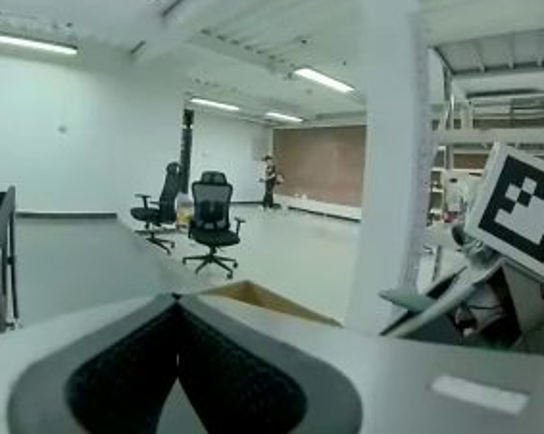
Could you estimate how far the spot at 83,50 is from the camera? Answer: 294.4 centimetres
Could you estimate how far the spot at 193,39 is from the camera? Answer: 295.5 centimetres
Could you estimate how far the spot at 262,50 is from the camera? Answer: 371.1 centimetres
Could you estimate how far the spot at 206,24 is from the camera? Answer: 242.6 centimetres
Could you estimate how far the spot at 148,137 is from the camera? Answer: 397.3 centimetres
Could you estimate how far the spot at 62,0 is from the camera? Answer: 177.2 centimetres
